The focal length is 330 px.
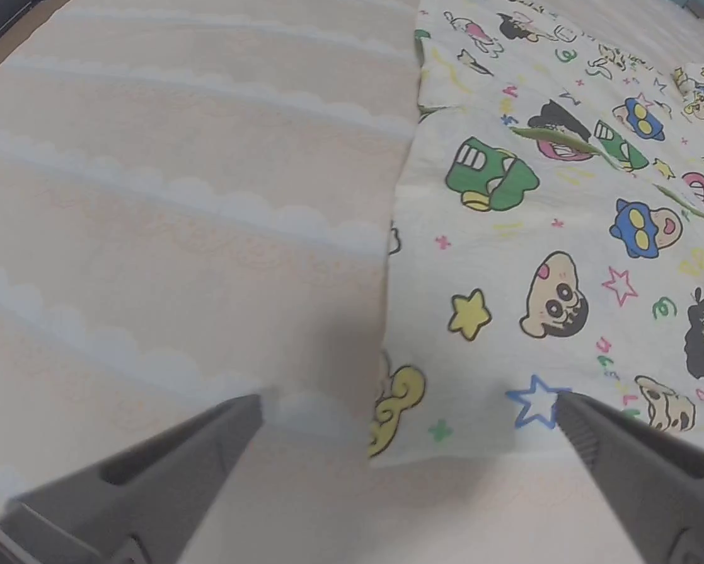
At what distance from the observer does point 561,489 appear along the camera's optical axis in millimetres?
114

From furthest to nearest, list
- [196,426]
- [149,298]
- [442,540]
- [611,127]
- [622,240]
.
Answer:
[611,127], [622,240], [149,298], [442,540], [196,426]

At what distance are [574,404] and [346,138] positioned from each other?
160mm

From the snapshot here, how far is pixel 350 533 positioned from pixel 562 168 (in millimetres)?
224

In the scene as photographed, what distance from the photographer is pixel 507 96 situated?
19.0 centimetres

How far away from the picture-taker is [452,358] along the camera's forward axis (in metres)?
0.127

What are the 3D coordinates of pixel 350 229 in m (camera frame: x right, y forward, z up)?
(-0.001, 0.150, 0.024)

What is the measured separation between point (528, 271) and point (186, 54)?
0.840 ft

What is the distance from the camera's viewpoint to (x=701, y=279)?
0.150m

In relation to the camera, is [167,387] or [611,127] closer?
[167,387]

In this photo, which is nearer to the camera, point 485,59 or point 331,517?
point 331,517

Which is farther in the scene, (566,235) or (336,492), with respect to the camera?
(566,235)

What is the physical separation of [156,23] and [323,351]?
284 mm

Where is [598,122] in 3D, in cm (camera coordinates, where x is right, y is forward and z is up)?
(19.1, 19.2, 12.3)

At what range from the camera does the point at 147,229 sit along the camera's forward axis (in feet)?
0.470

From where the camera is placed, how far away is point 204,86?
17.6cm

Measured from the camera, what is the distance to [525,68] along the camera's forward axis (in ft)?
0.672

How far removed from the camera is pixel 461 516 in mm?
111

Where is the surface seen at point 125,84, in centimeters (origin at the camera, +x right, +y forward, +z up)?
(-15.6, 17.4, 12.3)

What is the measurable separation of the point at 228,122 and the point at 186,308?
104 millimetres

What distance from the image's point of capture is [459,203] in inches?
6.02

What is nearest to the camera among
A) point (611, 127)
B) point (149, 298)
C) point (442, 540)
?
point (442, 540)

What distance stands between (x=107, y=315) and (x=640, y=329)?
26.2 cm
